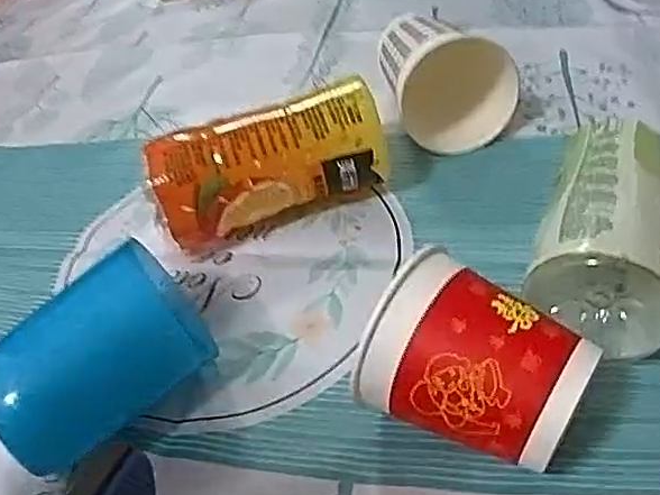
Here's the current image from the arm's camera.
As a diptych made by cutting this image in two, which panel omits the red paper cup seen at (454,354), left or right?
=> left
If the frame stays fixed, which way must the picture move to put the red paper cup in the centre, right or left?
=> left
